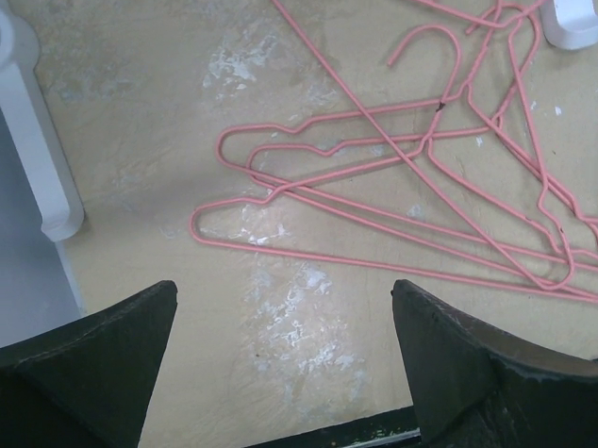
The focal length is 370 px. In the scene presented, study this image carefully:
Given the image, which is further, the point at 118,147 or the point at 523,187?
the point at 118,147

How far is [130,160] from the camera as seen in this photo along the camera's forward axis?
0.35 metres

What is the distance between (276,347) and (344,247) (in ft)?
0.39

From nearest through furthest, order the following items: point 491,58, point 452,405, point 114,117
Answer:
point 452,405 → point 491,58 → point 114,117

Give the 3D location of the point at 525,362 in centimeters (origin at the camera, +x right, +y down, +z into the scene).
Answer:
(4.1, 2.5, 6.6)

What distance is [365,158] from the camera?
1.098ft

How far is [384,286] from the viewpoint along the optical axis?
34.5 centimetres

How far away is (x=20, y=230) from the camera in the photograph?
0.36m

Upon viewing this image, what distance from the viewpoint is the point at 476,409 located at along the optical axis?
78 mm

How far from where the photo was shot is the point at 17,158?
1.162ft

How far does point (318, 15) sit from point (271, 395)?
362mm

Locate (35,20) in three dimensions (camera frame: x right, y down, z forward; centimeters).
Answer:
(-24.7, -19.1, 34.5)

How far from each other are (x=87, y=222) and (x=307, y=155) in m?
0.23

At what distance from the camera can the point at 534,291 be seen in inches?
13.06

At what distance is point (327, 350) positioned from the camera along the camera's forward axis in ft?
1.17

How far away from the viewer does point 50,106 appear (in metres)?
0.35

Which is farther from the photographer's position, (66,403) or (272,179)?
(272,179)

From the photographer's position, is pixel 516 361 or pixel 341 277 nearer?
pixel 516 361

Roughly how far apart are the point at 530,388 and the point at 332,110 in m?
0.30

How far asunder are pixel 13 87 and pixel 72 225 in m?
0.13

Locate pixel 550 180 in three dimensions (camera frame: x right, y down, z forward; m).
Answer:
(0.224, -0.039, 0.321)

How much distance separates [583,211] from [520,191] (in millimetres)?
60

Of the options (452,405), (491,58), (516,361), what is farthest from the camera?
(491,58)
